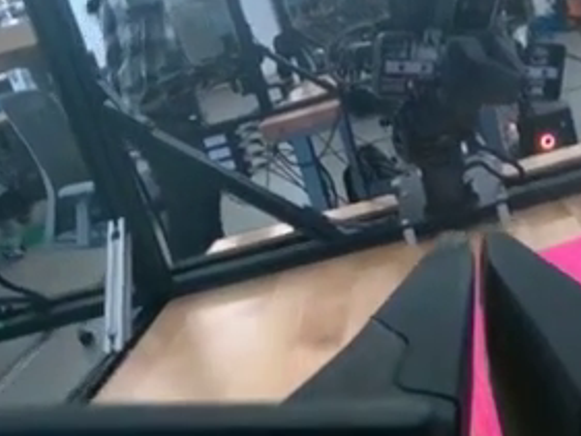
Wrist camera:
Looking at this photo, is the point at (443, 27) or the point at (325, 248) farther from where the picture was taken? Reply in plain English. Answer: The point at (325, 248) is the farther one.
how far between the point at (304, 164) and the point at (478, 153)
Round it. Reply in plain English. Answer: 1.26 m or so.
Compute the depth of the point at (304, 164) in camera coordinates. Round it. Reply in plain English. Answer: The point at (304, 164) sits about 1.97 m away.
